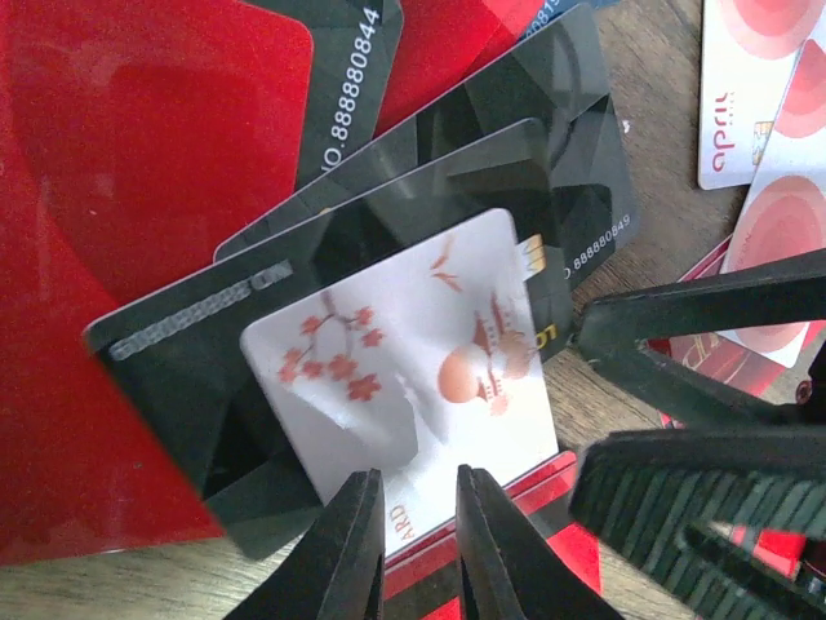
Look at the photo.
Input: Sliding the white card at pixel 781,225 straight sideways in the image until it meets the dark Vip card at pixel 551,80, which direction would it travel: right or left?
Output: Left.
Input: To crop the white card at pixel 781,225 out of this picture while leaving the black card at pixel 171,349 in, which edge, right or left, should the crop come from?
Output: Right.
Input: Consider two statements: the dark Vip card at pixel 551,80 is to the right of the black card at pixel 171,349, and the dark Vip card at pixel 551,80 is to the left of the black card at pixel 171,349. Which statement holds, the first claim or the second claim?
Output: The first claim.
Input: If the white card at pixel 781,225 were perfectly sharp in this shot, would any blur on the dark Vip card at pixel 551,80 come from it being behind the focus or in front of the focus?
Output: In front of the focus.
